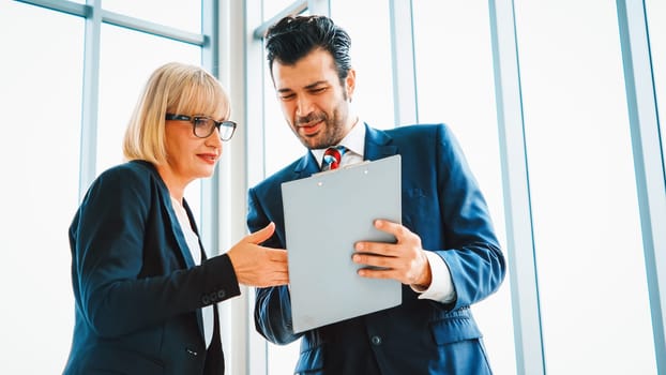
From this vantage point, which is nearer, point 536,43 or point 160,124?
point 160,124

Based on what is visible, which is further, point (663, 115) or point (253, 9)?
point (253, 9)

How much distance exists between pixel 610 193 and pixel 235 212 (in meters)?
2.68

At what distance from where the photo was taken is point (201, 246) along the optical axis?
161cm

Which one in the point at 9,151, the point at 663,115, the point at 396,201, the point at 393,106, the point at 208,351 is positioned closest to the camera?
the point at 396,201

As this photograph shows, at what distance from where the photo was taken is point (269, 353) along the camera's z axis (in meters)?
3.77

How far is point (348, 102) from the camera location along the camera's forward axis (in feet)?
5.51

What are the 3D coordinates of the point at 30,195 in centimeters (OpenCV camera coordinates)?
(-182, 5, 339)

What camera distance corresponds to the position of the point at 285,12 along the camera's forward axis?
3910mm

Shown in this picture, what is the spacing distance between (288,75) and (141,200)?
57 centimetres

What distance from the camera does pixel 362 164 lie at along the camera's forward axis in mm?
1155

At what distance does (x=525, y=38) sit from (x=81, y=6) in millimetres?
2901

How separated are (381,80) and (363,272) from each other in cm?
193

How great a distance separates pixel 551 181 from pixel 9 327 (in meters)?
3.00

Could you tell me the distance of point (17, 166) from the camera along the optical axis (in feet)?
11.0

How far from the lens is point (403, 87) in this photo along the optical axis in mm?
2660

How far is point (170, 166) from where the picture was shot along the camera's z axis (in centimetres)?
159

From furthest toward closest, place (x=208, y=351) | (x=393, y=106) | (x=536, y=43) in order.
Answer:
(x=393, y=106) → (x=536, y=43) → (x=208, y=351)

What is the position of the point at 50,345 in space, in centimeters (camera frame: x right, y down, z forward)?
(-167, 93, 334)

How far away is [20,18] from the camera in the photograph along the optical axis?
11.5 ft

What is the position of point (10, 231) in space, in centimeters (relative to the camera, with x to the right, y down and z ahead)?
(-188, 26, 328)

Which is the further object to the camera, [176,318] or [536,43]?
[536,43]

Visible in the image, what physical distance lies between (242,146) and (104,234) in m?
2.85
